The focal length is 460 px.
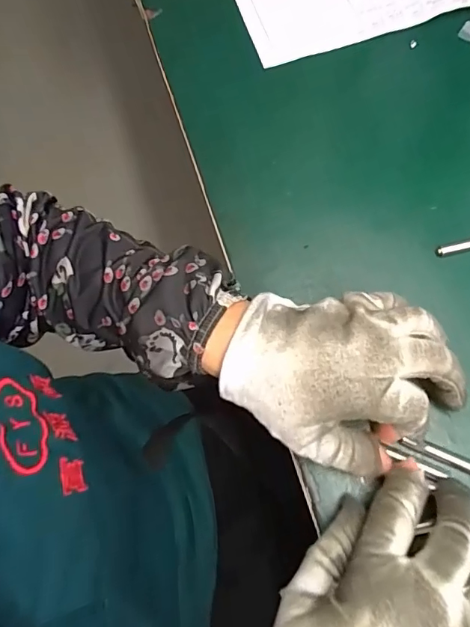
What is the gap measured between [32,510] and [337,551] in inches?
5.61

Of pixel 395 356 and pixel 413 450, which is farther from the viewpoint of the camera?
pixel 413 450

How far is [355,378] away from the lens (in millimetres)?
241

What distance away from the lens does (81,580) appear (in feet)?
0.82

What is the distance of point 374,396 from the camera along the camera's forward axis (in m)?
0.24

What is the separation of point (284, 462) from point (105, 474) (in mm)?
274

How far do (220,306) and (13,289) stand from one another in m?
0.12

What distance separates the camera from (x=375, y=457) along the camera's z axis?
26.1 centimetres

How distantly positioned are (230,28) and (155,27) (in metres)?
0.07

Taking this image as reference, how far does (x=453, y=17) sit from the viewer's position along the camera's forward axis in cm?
36.6

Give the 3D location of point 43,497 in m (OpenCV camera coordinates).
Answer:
(-0.082, 0.077, 0.241)

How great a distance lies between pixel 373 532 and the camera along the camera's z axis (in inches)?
9.38

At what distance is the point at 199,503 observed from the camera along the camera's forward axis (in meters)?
0.43

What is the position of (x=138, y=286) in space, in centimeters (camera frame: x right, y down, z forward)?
(-5.4, -2.0, 28.4)

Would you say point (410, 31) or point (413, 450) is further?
point (410, 31)

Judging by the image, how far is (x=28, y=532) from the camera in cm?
22.9

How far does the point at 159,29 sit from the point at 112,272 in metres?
0.28

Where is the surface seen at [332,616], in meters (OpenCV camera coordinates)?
(0.045, 0.125, 0.223)

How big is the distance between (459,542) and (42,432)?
0.671ft

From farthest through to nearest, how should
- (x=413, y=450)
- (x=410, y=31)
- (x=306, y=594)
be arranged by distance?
(x=410, y=31)
(x=413, y=450)
(x=306, y=594)

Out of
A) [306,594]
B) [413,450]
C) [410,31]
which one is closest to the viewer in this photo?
[306,594]

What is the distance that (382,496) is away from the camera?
25.3cm
